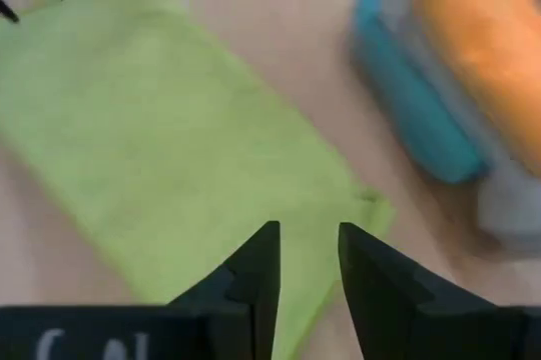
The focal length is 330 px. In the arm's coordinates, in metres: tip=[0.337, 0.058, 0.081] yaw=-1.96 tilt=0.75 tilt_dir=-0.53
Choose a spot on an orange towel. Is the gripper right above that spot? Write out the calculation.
Orange towel: at (527, 75)
Where the gripper would land: (282, 270)
Gap right in the picture: about 0.124 m
Gap up in the picture: about 0.095 m
Picture right, in the arm's axes = (cos(yaw), sin(yaw)) = (cos(-1.96), sin(-1.96)) = (-0.379, -0.925)
Picture up, in the arm's axes = (-sin(yaw), cos(yaw)) = (0.925, -0.379)
Move = gap right * picture right + gap up * picture up = 0.124 * (-0.379, -0.925) + 0.095 * (0.925, -0.379) = (0.041, -0.151) m
Goal = tip + move = (0.337, 0.058) + (0.041, -0.151) = (0.378, -0.093) m
Length of the move = sqrt(0.041^2 + (-0.151)^2) = 0.156 m
Lined up (within 0.02 m)? 0.156 >= 0.02, so no
